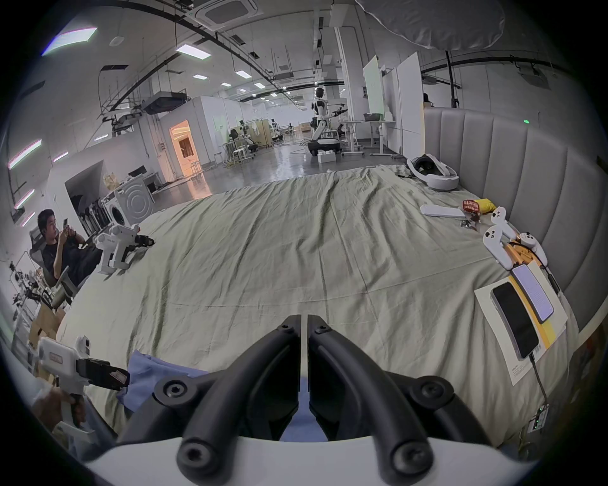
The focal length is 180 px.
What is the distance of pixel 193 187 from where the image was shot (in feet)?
13.12

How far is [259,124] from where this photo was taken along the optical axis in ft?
17.82

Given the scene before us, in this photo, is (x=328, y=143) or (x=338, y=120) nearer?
(x=328, y=143)

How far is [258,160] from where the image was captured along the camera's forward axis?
4.61 meters

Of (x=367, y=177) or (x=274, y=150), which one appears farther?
(x=274, y=150)

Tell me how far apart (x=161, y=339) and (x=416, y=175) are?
988 millimetres

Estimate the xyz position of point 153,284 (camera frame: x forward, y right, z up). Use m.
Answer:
(0.396, -0.440, -0.121)

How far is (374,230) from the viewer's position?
0.44 metres

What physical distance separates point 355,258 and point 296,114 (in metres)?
6.78

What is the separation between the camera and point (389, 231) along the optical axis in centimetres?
42.4

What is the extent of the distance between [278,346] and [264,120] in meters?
7.01

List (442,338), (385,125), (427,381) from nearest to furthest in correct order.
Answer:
1. (427,381)
2. (442,338)
3. (385,125)

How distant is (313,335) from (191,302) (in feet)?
1.21

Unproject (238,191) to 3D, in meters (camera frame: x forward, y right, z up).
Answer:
(0.918, -0.357, 0.285)

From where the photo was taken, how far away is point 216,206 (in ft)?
2.61

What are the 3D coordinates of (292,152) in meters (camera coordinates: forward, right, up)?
(4.547, -0.316, 2.483)

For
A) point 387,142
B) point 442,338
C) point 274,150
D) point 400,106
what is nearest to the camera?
point 442,338

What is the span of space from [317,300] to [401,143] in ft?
11.69

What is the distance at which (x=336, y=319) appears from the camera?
0.27 m

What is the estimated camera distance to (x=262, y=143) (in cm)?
579.2

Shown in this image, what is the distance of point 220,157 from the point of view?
18.656 feet

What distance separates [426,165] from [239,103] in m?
7.65

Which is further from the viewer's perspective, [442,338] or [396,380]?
[442,338]
